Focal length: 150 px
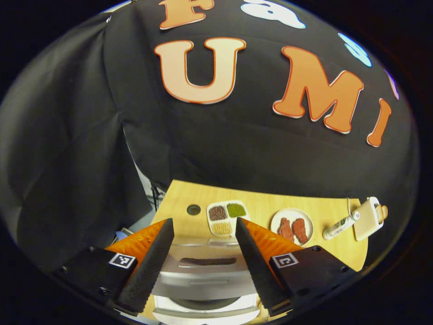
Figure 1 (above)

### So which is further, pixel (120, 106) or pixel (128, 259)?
Looking at pixel (120, 106) and pixel (128, 259), the one further back is pixel (120, 106).

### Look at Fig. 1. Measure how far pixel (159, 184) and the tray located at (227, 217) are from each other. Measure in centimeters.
Between pixel (159, 184) and the tray located at (227, 217), the distance is 63.8 centimetres.

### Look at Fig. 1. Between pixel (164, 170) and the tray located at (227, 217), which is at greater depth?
Of the two, pixel (164, 170) and the tray located at (227, 217), the farther is pixel (164, 170).

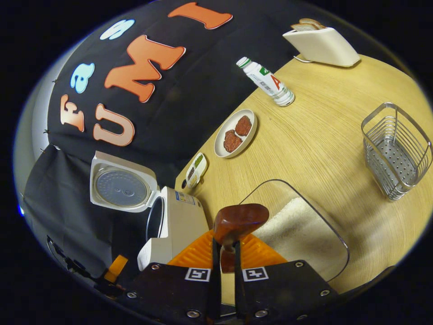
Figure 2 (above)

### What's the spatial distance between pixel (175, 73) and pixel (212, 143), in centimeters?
The real-world distance between pixel (175, 73) and pixel (212, 143) is approximately 42.1 centimetres.

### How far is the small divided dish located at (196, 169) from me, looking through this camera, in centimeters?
The depth of the small divided dish located at (196, 169) is 63.3 centimetres.

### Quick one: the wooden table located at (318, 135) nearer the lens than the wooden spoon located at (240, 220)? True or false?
False

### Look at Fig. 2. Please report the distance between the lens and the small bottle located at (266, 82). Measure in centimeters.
The small bottle located at (266, 82) lies at roughly 28.9 centimetres from the camera.

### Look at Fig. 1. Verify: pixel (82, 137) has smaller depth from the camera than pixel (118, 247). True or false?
False

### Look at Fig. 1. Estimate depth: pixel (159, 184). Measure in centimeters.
The z-distance from the camera to pixel (159, 184) is 95.2 centimetres.

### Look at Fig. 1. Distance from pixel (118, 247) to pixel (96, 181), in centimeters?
The Euclidean distance from pixel (96, 181) to pixel (118, 247) measures 69.6 centimetres.

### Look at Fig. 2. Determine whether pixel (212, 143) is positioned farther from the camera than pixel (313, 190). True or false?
True

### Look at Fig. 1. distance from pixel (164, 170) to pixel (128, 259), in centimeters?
Going straight from pixel (164, 170) to pixel (128, 259) covers 84.3 centimetres.

